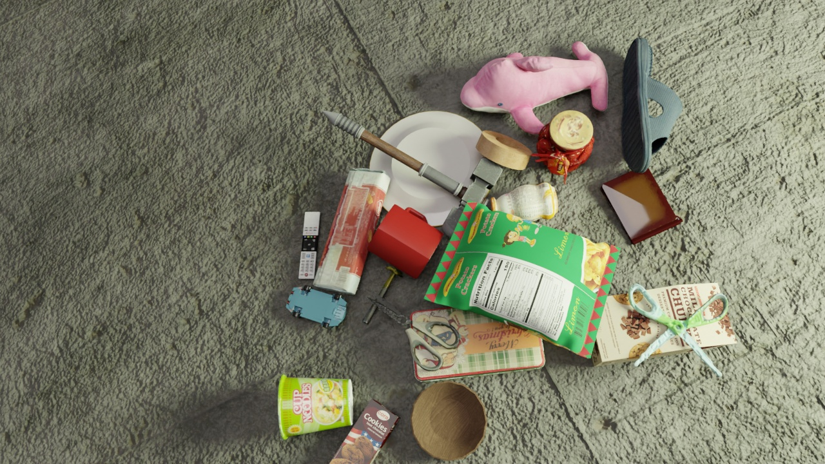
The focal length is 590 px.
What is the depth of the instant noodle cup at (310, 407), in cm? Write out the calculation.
Edge pixels: (277, 407), (353, 407)
Physical size across the view ≈ 11.8 cm
Size in the image = 353 - 277 = 76 px
Depth = focal length · physical size / size in the image = 590 · 11.8 / 76 = 91.6 cm
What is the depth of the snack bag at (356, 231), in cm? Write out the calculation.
Edge pixels: (371, 170), (334, 291)
Physical size across the view ≈ 22.1 cm
Size in the image = √((371 - 334)² + (291 - 170)²) = 127 px
Depth = focal length · physical size / size in the image = 590 · 22.1 / 127 = 102.7 cm
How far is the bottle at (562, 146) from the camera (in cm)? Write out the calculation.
Edge pixels: (587, 116), (547, 168)
Physical size across the view ≈ 11.0 cm
Size in the image = √((587 - 547)² + (168 - 116)²) = 66 px
Depth = focal length · physical size / size in the image = 590 · 11.0 / 66 = 98.3 cm
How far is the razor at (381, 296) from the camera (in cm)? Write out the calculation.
Edge pixels: (394, 267), (368, 324)
Physical size across the view ≈ 10.5 cm
Size in the image = √((394 - 368)² + (324 - 267)²) = 63 px
Depth = focal length · physical size / size in the image = 590 · 10.5 / 63 = 98.3 cm
